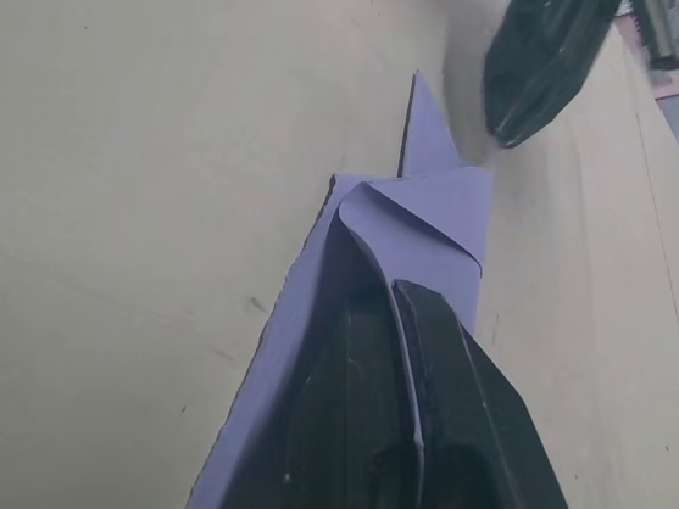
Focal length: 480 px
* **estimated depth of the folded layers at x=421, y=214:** 11.8 cm
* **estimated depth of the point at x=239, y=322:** 8.2 cm
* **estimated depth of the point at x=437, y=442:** 5.8 cm
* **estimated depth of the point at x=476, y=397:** 6.3 cm
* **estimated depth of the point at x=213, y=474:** 7.1 cm
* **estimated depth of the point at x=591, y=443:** 16.4 cm
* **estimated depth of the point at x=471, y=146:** 16.3 cm
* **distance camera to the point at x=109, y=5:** 8.3 cm
